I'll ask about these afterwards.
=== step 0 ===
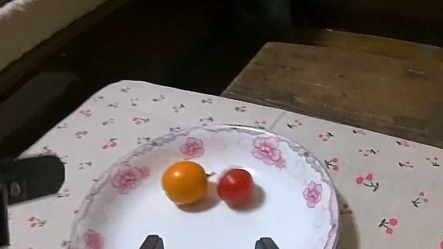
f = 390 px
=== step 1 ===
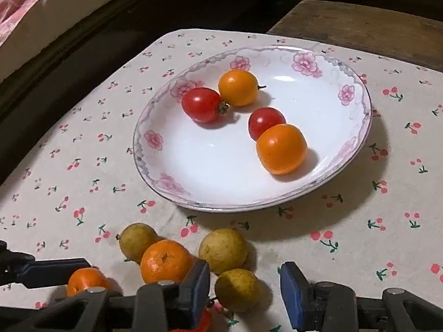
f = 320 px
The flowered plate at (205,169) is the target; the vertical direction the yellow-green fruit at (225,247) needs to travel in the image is up.
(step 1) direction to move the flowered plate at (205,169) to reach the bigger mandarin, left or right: right
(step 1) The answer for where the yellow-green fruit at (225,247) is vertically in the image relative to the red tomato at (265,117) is down.
